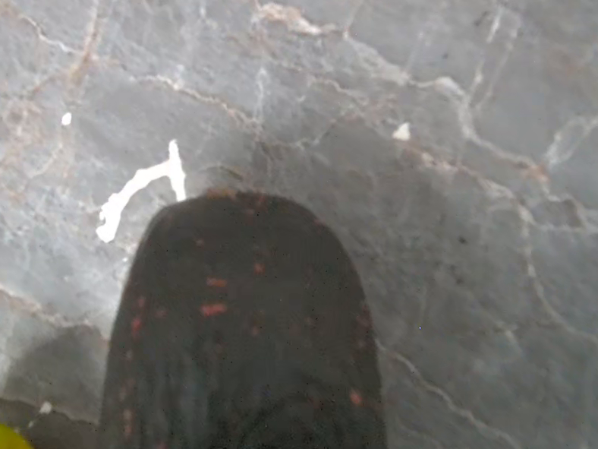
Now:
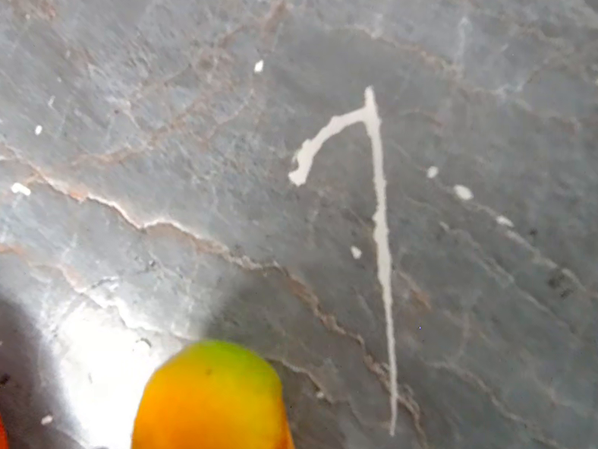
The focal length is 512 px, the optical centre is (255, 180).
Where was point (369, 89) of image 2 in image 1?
[173, 142]
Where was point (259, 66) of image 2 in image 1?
[67, 119]
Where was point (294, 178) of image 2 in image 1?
[101, 234]
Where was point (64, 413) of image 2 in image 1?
out of view
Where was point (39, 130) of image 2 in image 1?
out of view
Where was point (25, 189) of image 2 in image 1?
out of view
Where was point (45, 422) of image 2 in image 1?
out of view
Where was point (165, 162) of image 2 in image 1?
out of view
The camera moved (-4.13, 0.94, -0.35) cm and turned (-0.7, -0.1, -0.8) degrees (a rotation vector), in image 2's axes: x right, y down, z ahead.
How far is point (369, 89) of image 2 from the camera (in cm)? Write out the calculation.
Same point in image 1: (173, 142)
Lens distortion: small
With the camera's turn undone = (173, 142) rotated by (0.7, 0.1, 0.8) degrees = (174, 135)
Shift in x = 174 − 369 = -195 px
Pixels from centre = 174 − 255 = -81 px
Depth = (focal length × move right − pixels from centre × move ahead) / shift = (512 × (-4.13) − (-81) × (-0.35)) / (-195) = (-2114.56 − 28.35) / (-195) = -2142.91 / (-195) = 11.0 cm
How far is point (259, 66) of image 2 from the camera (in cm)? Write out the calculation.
Same point in image 1: (67, 119)
Lens distortion: small, but non-square pixels can throw off triangulation
Depth by eye ≈ 11.4 cm
